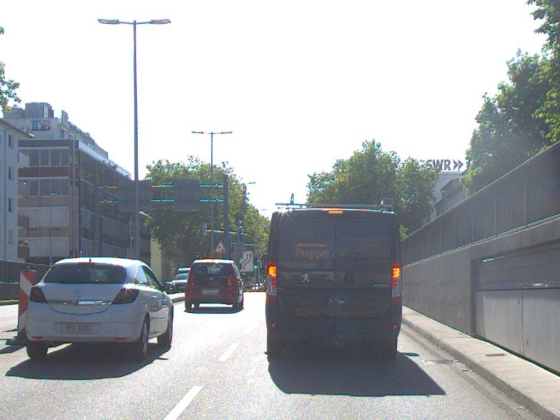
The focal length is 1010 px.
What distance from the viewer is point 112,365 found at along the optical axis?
14.1m

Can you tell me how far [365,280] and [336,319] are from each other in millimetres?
664

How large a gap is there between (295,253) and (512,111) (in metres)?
44.1

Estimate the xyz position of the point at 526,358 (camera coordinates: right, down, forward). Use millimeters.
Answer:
(3327, 1902, 13406)

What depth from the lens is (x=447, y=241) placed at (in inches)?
919

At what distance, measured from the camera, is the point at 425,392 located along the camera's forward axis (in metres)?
11.5

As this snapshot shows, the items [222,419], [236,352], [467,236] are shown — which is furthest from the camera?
[467,236]

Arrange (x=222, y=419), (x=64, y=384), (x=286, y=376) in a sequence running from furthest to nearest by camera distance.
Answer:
(x=286, y=376) > (x=64, y=384) > (x=222, y=419)

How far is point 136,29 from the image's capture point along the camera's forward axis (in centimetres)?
3302

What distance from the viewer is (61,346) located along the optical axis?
46.0ft

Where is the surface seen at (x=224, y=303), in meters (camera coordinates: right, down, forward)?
(-1.64, 2.64, 30.09)

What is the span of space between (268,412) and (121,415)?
4.65 ft

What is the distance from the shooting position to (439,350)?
16.7 m

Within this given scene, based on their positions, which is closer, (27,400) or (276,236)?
(27,400)

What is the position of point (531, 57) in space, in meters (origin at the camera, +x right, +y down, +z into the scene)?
(14.85, -8.57, 59.23)

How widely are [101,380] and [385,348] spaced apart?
15.1 feet

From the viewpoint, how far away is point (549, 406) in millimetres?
9543

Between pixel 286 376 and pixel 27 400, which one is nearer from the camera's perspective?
pixel 27 400

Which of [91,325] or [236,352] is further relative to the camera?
[236,352]

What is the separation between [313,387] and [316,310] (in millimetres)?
2545

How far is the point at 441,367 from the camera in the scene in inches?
549

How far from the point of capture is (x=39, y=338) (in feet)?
44.8

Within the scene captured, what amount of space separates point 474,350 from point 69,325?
19.2 feet
